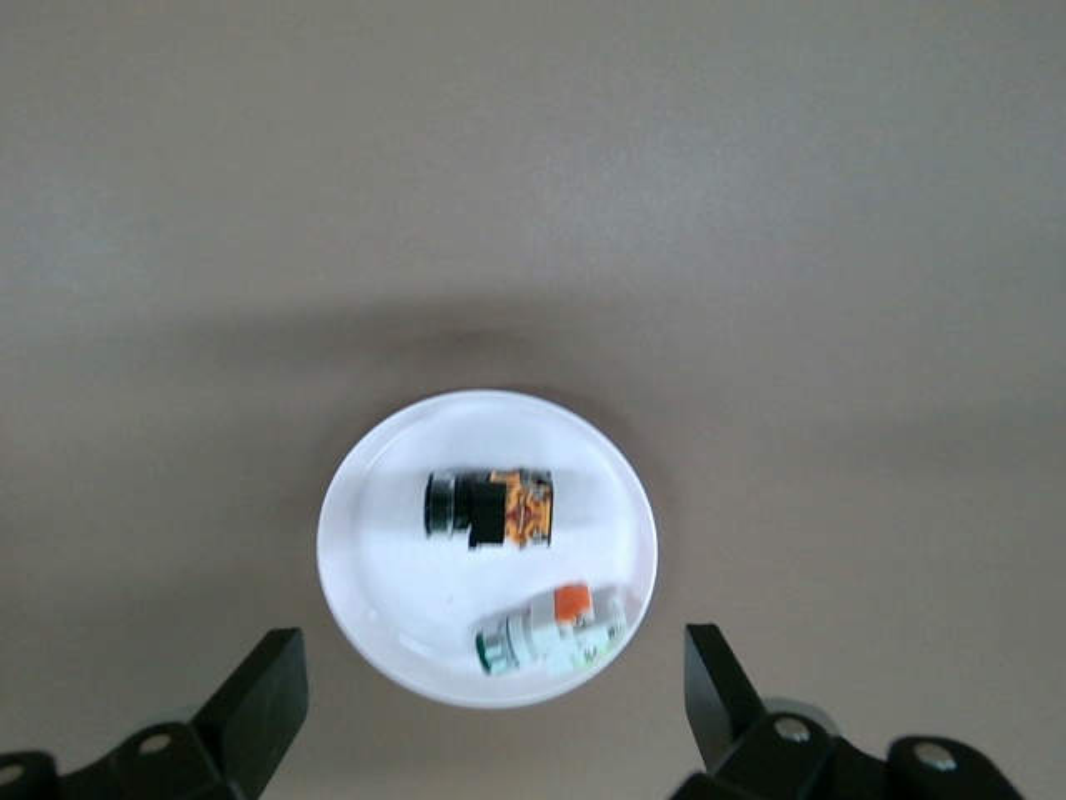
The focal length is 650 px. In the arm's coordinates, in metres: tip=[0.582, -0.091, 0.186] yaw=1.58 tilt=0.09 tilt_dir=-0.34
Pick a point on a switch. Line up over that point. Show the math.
Switch: pixel (488, 510)
Where the gripper would land: (524, 440)
Gap right in the picture ≈ -0.018 m
Gap up in the picture ≈ -0.030 m
Picture right, in the arm's axes = (cos(yaw), sin(yaw)) = (cos(1.58), sin(1.58)) = (-0.009, 1.000)
Picture up, in the arm's axes = (-sin(yaw), cos(yaw)) = (-1.000, -0.009)
Move = gap right * picture right + gap up * picture up = -0.018 * (-0.009, 1.000) + (-0.030) * (-1.000, -0.009) = (0.030, -0.018) m
New position = tip + move = (0.582, -0.091) + (0.030, -0.018) = (0.612, -0.109) m
Length of the move = sqrt(0.030^2 + (-0.018)^2) = 0.035 m
Lined up before the move (within 0.02 m)? 0.035 >= 0.02, so no
